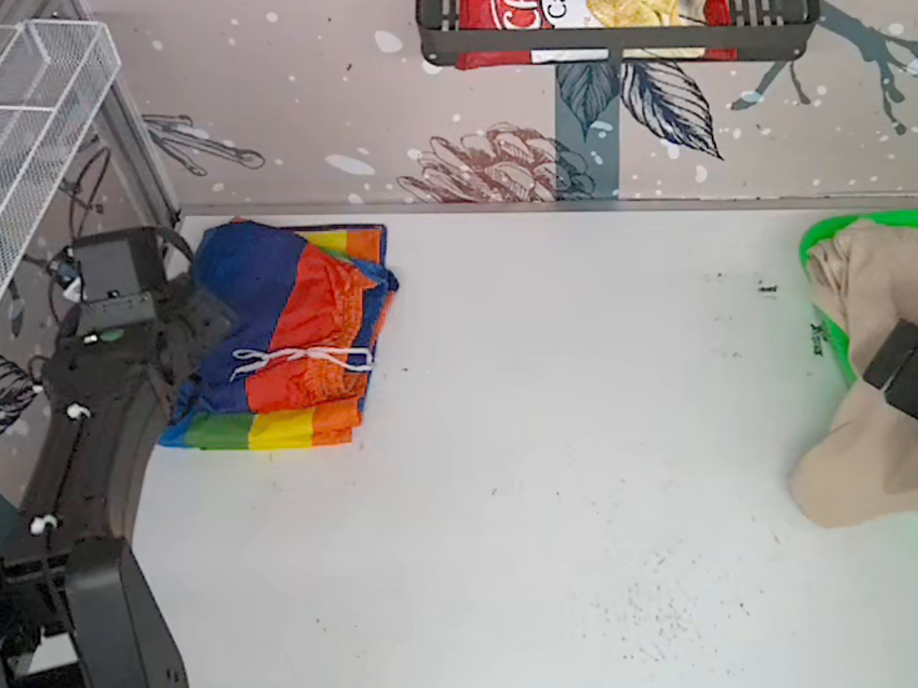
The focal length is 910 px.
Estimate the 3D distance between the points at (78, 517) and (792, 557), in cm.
68.1
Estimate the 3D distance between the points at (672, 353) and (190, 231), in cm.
67.2
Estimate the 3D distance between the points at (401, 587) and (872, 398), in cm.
48.5
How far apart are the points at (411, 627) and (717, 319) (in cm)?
51.1
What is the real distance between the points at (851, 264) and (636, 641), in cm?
44.5
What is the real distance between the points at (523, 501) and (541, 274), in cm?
31.3
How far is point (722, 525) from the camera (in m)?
0.936
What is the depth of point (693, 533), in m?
0.932
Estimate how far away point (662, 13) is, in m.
0.910
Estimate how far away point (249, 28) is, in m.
1.092
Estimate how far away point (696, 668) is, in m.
0.850
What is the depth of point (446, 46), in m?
0.954
